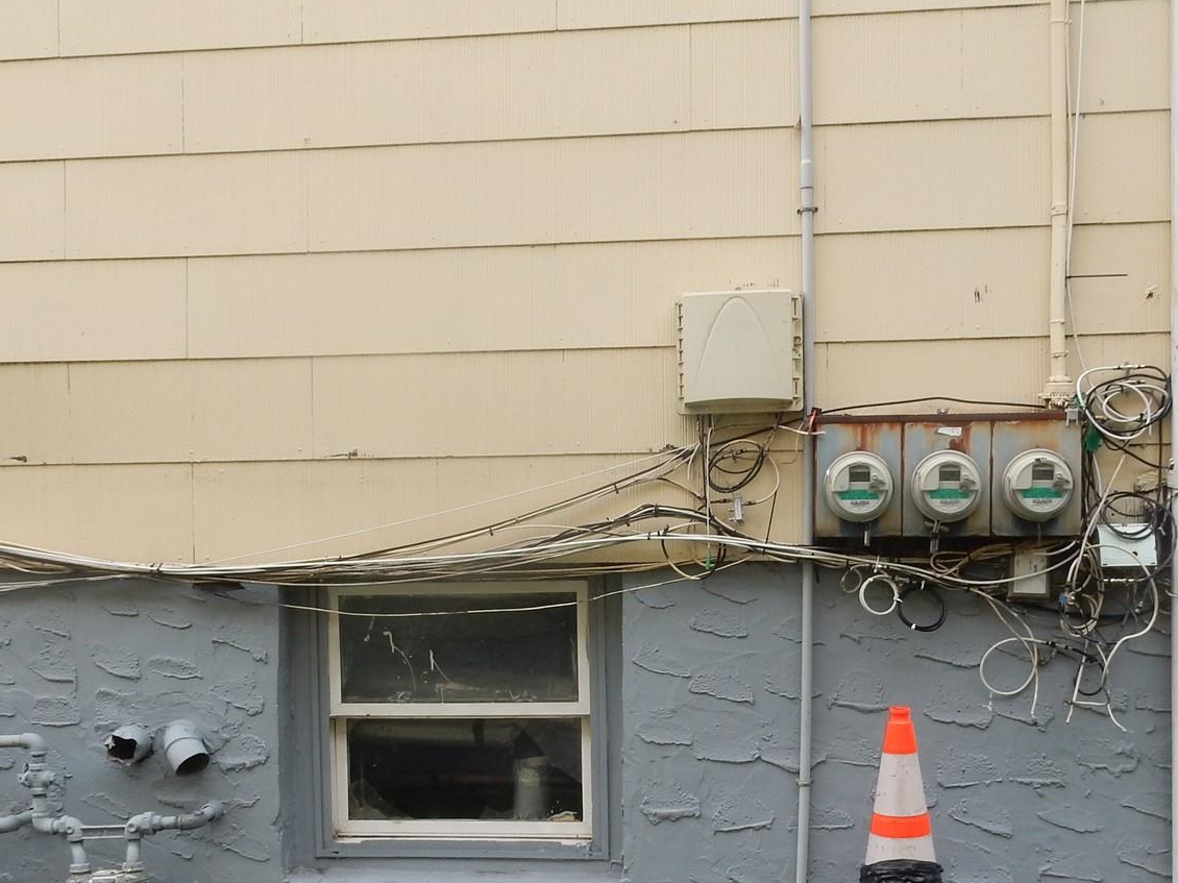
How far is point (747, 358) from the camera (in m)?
4.057
